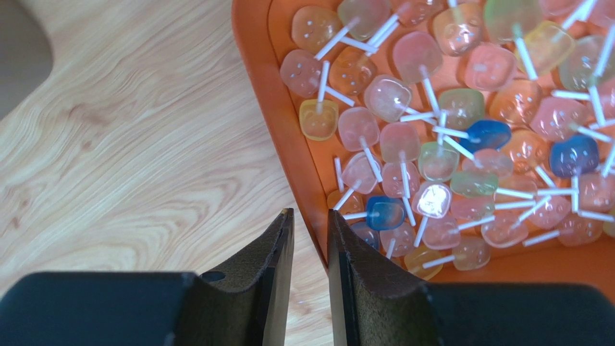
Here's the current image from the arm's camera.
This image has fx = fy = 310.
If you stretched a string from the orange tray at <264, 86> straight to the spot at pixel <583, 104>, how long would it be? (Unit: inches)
I get 6.1 in.

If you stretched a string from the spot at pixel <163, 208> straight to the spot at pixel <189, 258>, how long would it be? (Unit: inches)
I get 1.6 in.

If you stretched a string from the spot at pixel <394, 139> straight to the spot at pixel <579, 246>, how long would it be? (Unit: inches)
I get 4.8 in.

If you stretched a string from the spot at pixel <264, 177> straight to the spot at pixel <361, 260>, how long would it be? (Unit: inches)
I get 4.5 in.

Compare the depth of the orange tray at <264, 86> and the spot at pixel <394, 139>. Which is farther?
The more distant is the spot at pixel <394, 139>.

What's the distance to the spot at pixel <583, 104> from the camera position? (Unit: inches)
It's 5.9 in away.

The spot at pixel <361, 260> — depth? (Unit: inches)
Depth: 3.3 in.

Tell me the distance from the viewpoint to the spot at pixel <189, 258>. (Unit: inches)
It's roughly 8.7 in from the lens.

